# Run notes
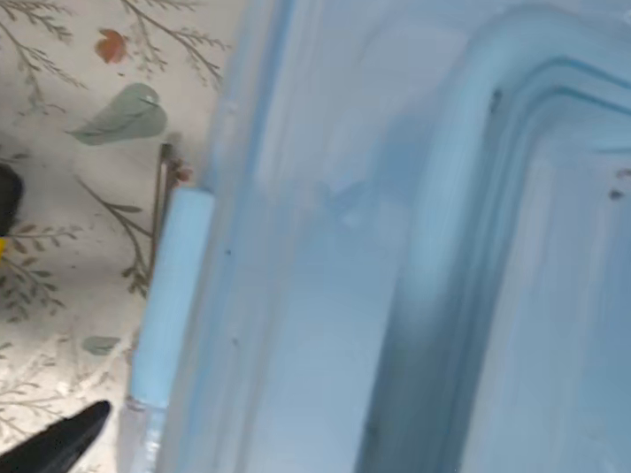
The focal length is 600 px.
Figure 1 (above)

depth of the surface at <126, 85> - 0.222 m
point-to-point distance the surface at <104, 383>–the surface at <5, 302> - 0.044 m
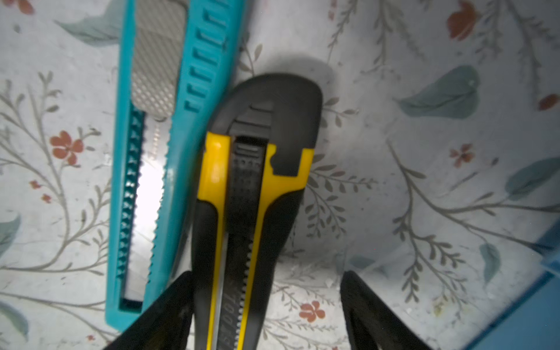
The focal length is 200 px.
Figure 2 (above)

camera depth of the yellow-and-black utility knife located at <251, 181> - 0.069 m
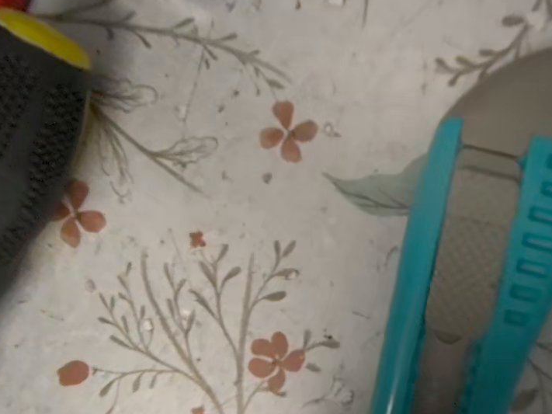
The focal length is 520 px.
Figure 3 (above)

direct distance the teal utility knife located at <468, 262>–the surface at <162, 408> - 0.081 m
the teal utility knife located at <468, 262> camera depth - 0.098 m
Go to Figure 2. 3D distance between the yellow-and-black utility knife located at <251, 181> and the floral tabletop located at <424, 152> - 0.077 m
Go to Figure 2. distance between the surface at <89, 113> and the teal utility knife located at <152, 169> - 0.030 m
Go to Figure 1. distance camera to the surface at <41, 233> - 0.222 m
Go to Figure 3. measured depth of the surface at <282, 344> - 0.124 m
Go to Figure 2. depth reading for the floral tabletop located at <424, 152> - 0.086 m
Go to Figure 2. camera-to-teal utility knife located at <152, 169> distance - 0.083 m
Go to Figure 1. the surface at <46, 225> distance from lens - 0.222 m
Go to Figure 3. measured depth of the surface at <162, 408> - 0.132 m
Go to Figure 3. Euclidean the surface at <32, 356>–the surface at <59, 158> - 0.048 m
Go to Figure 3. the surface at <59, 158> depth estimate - 0.128 m
